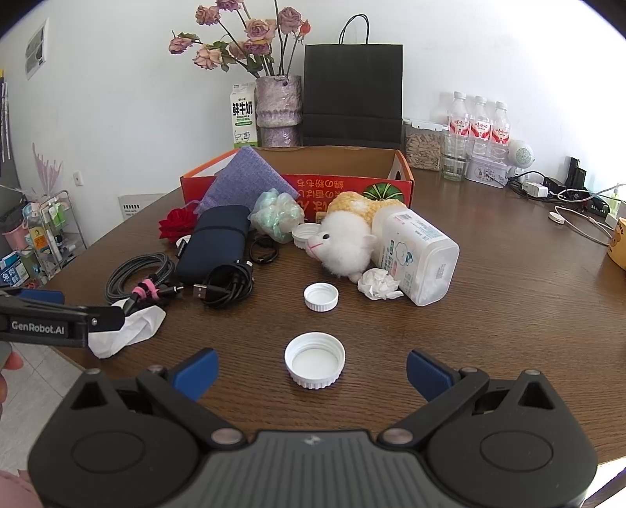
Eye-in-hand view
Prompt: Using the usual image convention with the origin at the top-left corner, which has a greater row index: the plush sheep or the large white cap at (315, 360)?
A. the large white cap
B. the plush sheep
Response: A

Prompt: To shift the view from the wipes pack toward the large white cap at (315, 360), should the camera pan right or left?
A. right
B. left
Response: B

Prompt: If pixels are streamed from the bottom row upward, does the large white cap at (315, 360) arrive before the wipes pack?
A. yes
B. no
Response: A

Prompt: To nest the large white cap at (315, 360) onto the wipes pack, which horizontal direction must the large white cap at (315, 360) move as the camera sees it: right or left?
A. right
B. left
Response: A

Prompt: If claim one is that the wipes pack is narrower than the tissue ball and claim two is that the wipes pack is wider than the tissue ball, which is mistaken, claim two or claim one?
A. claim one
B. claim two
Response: A

